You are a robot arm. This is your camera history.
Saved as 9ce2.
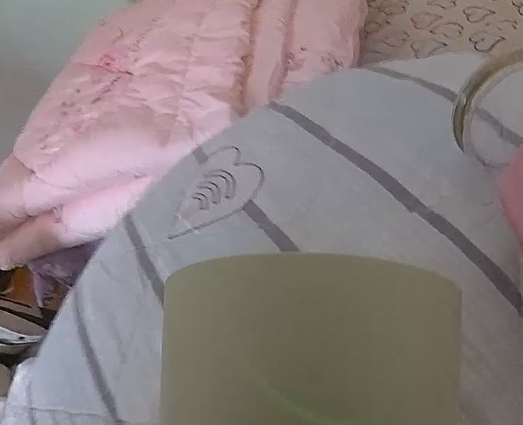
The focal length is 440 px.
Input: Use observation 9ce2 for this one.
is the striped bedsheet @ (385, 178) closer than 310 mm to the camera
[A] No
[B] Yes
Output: [B]
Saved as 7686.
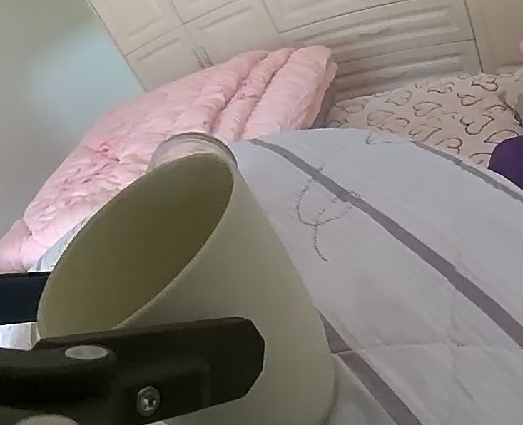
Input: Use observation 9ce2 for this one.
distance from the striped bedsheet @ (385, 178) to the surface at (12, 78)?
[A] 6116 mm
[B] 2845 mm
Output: [B]
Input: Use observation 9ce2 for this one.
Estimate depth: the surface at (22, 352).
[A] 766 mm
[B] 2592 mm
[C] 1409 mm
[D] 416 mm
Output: [A]
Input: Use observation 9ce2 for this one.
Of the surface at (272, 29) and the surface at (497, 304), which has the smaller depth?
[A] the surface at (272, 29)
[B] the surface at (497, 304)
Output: [B]
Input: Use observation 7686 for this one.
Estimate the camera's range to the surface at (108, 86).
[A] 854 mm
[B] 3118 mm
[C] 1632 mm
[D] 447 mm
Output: [B]
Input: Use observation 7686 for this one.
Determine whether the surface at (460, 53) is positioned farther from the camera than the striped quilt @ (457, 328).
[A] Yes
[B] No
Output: [A]
